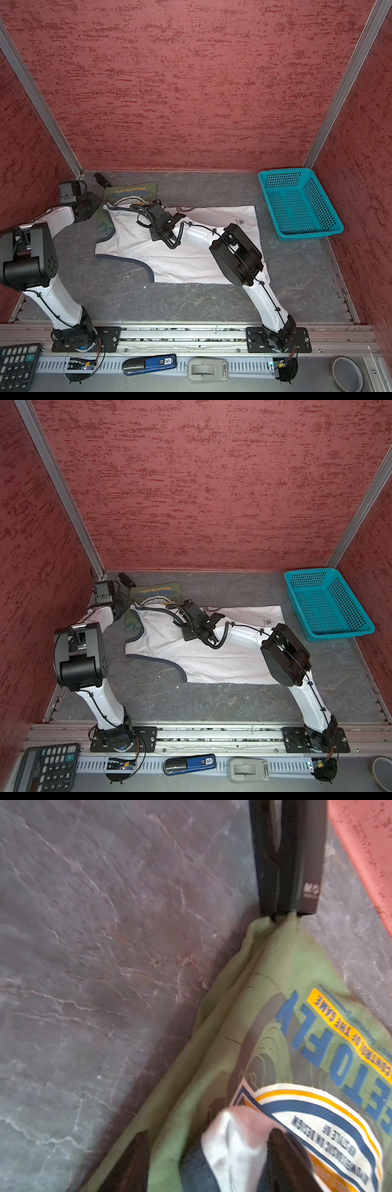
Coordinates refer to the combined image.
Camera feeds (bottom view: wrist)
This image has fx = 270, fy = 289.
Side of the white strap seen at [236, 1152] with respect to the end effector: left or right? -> right
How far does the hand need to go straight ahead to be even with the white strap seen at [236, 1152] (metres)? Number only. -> 0.011
